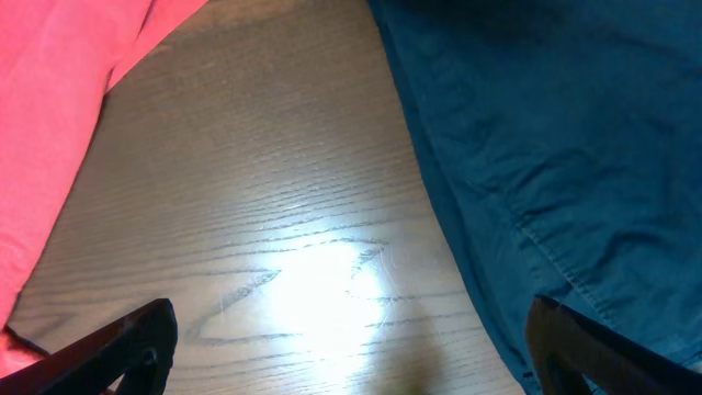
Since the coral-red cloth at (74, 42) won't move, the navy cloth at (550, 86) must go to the left in the image to meet it.
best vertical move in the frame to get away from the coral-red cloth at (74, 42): down
